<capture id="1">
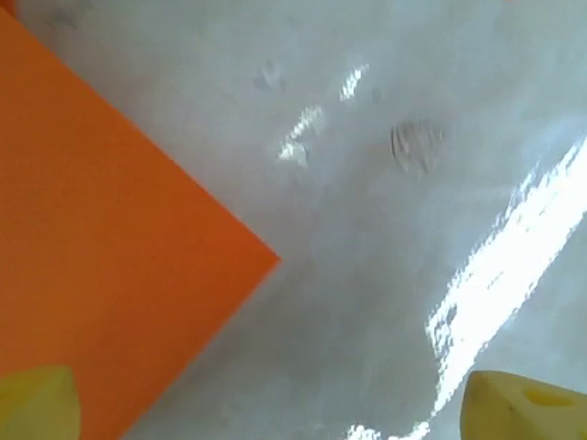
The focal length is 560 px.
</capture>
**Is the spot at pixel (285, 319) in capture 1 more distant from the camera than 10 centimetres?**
Yep.

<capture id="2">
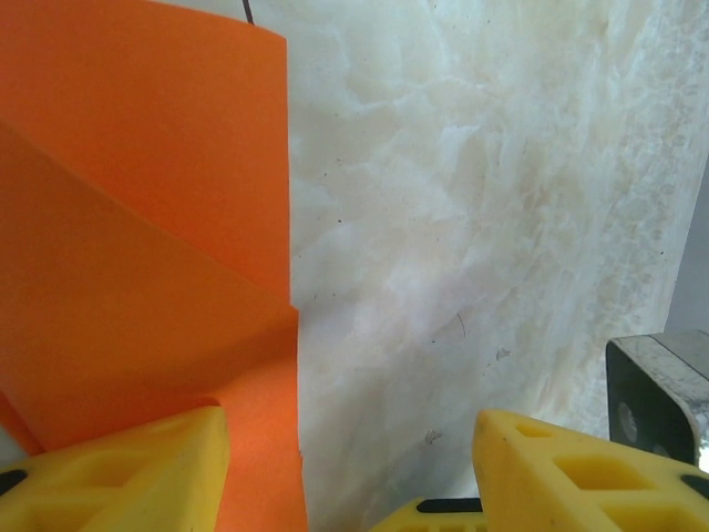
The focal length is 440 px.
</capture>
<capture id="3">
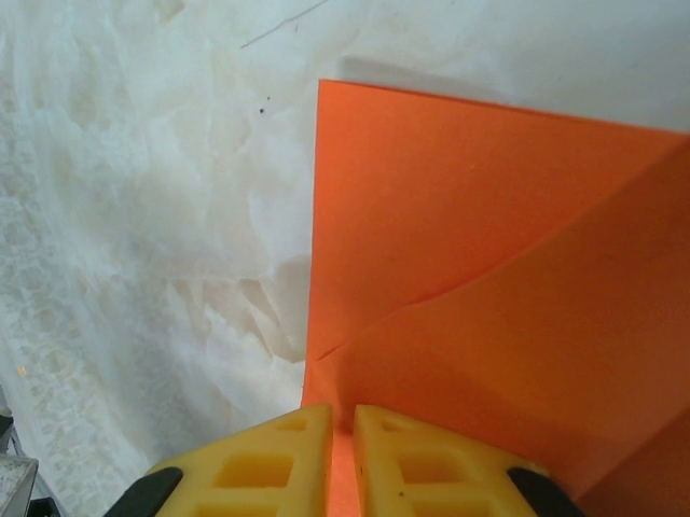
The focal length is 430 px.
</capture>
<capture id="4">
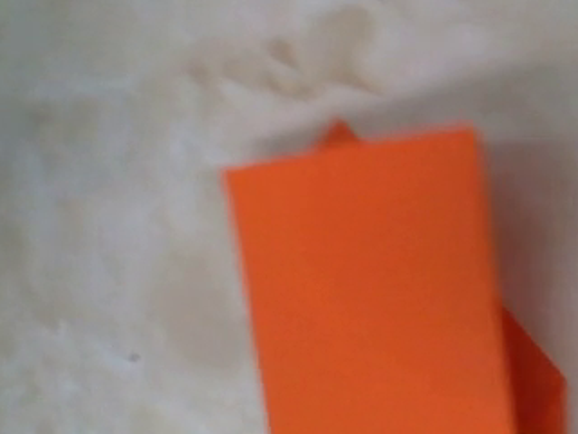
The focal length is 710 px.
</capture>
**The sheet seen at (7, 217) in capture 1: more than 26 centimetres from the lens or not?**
Nope.

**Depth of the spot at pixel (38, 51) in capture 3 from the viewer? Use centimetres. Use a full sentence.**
The spot at pixel (38, 51) in capture 3 has a depth from the camera of 15 centimetres.

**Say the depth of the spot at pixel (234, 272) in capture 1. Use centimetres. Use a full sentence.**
The spot at pixel (234, 272) in capture 1 is at a depth of 12 centimetres.

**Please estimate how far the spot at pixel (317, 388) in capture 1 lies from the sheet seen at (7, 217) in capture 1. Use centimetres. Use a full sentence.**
The Euclidean distance from the spot at pixel (317, 388) in capture 1 to the sheet seen at (7, 217) in capture 1 measures 8 centimetres.

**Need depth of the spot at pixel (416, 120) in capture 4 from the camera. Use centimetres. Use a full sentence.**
The spot at pixel (416, 120) in capture 4 lies at roughly 19 centimetres from the camera.

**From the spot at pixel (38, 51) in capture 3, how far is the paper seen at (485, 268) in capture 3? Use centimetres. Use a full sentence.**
Between the spot at pixel (38, 51) in capture 3 and the paper seen at (485, 268) in capture 3, the distance is 18 centimetres.

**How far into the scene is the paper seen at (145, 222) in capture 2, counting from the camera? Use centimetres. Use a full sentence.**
As far as I can tell, the paper seen at (145, 222) in capture 2 is 7 centimetres from the camera.

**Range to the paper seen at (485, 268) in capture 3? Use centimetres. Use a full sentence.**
The depth of the paper seen at (485, 268) in capture 3 is 7 centimetres.

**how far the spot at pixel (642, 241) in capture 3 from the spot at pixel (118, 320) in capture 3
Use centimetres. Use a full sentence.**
The segment joining the spot at pixel (642, 241) in capture 3 and the spot at pixel (118, 320) in capture 3 has a length of 18 centimetres.

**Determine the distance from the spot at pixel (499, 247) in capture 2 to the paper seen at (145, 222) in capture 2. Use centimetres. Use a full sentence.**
The paper seen at (145, 222) in capture 2 lies at a distance from the spot at pixel (499, 247) in capture 2 of about 13 centimetres.

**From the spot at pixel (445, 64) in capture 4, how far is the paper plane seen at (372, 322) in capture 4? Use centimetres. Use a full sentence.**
Between the spot at pixel (445, 64) in capture 4 and the paper plane seen at (372, 322) in capture 4, the distance is 7 centimetres.

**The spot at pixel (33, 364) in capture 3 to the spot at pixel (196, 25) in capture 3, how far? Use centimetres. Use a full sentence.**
Measured point to point, the spot at pixel (33, 364) in capture 3 and the spot at pixel (196, 25) in capture 3 are 33 centimetres apart.

